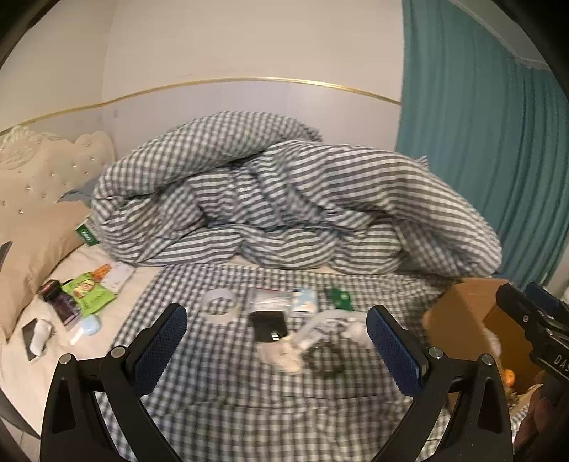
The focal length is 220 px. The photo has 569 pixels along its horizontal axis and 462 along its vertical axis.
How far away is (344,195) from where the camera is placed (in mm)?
470

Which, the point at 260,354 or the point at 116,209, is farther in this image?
the point at 116,209

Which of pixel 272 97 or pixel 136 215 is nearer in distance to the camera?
pixel 136 215

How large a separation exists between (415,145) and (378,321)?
1.620 meters

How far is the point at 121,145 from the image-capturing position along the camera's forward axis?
118.9 centimetres

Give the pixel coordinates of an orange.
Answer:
[509, 377]

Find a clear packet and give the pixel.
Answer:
(271, 297)

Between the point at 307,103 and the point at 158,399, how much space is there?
1.409 m

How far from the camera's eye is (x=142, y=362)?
0.205 feet

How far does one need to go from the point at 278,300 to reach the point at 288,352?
11.5 cm

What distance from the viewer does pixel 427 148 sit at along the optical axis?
47.21 inches

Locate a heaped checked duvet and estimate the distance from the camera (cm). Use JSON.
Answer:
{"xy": [285, 213], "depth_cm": 52.2}

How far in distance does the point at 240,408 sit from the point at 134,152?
1.750 feet

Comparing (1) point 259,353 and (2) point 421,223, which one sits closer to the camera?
(1) point 259,353

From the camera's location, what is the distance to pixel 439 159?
123.3 centimetres

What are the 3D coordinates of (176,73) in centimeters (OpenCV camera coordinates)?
(-62.2, -106.4, 95.2)

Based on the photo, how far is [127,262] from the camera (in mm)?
486

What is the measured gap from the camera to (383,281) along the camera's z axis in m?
0.527

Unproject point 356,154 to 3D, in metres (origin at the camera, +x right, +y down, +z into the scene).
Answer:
(0.174, -0.194, 0.429)

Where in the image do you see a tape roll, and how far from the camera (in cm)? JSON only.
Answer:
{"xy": [221, 306], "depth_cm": 46.1}

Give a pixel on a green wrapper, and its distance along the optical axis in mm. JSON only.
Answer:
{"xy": [340, 299], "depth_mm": 453}

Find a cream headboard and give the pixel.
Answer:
(39, 171)

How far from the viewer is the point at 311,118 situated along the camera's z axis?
3.721 feet
